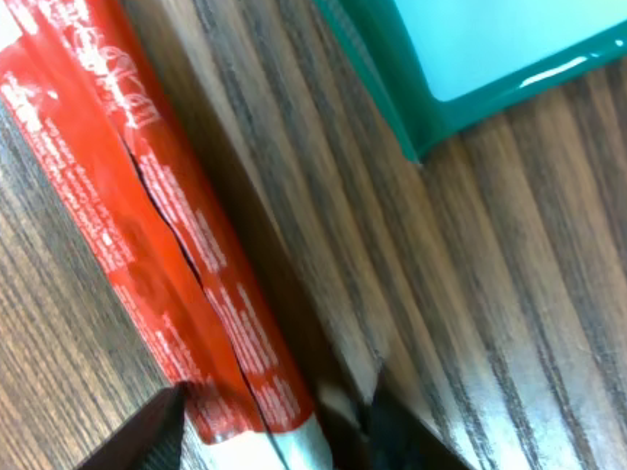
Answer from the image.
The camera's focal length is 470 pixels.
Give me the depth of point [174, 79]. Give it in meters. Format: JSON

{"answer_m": 0.086}

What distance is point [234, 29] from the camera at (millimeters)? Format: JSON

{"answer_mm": 83}

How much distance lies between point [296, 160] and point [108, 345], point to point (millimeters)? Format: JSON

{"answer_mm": 60}

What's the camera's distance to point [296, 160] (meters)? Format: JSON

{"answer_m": 0.087}

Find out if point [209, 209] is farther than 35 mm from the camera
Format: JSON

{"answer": true}

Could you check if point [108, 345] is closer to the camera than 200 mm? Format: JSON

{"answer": true}

